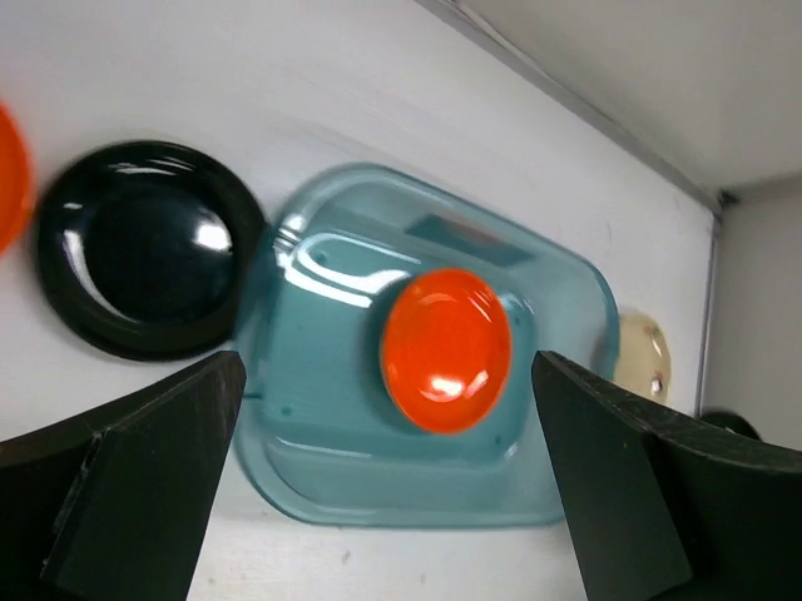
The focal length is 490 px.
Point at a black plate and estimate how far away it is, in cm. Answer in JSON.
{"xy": [148, 228], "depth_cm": 33.2}
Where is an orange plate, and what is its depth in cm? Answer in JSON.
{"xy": [446, 344], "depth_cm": 45.2}
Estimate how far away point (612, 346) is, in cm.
48.9
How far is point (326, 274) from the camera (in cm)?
41.0
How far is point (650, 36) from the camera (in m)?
0.502
